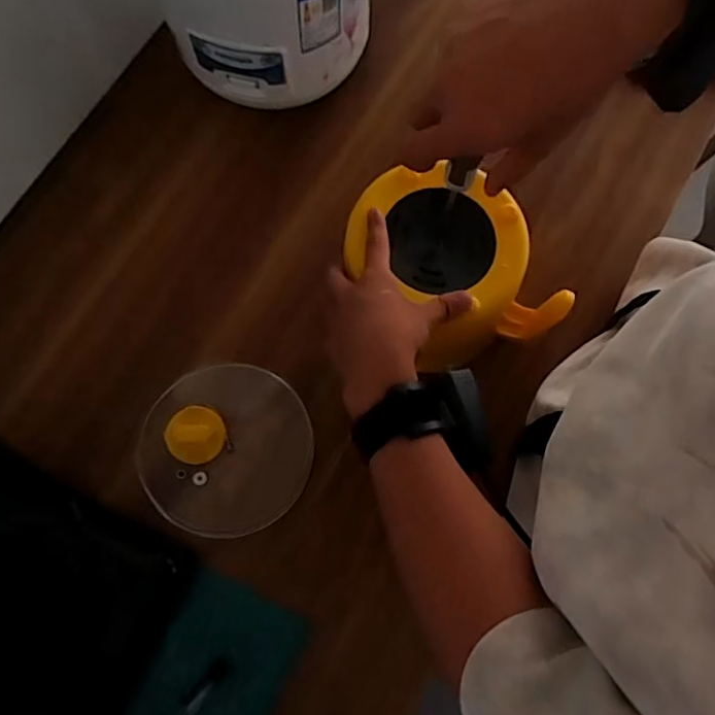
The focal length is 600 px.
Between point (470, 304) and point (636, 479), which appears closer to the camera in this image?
point (636, 479)

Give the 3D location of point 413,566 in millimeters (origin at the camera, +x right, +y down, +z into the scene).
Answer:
(32, 118, 331)

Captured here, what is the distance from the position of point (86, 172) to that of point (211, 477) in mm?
367

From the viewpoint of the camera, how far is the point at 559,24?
0.937ft

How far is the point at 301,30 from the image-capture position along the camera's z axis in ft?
1.843

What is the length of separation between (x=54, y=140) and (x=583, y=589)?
741mm

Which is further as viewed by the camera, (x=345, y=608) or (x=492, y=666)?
(x=345, y=608)

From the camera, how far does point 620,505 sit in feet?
0.898

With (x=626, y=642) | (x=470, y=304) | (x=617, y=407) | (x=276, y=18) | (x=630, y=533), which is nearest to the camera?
(x=626, y=642)

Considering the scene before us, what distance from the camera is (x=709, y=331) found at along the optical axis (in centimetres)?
27.9

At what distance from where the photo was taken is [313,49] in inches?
23.09

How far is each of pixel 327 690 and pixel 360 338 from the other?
1.102 feet

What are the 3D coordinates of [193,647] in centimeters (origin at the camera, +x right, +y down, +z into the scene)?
(-14.7, 26.1, 53.5)

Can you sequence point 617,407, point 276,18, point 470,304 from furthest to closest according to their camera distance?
point 276,18, point 470,304, point 617,407

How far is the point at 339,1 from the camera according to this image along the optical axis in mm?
556

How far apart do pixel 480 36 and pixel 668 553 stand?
26.2cm

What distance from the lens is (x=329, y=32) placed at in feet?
1.912

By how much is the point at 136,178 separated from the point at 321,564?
0.458 metres

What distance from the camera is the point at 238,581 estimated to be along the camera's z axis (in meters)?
0.553

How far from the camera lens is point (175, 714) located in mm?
512

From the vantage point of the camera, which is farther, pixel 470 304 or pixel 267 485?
pixel 267 485

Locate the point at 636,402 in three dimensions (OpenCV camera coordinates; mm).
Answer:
(144, 23, 301)

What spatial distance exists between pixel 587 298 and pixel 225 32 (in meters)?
0.438
